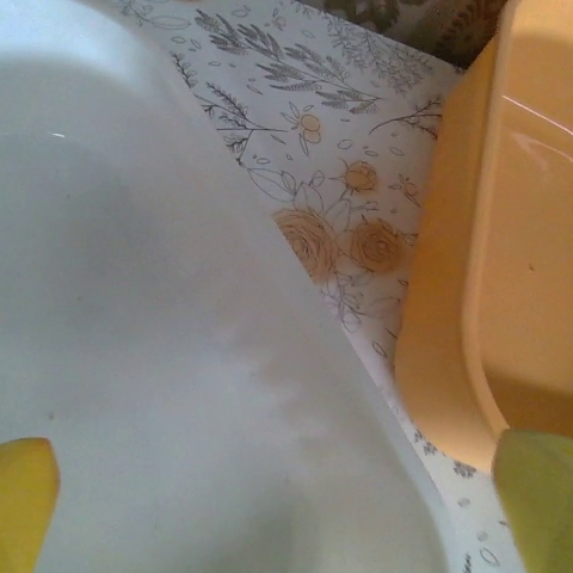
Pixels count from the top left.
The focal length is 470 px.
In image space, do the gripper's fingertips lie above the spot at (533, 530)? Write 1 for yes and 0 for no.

1

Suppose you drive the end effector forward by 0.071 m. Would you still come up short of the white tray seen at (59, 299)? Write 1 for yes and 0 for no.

1

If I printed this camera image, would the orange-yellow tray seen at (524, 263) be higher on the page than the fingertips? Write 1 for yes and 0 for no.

1

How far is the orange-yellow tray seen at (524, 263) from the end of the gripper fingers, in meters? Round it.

0.21 m

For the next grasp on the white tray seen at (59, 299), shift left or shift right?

left

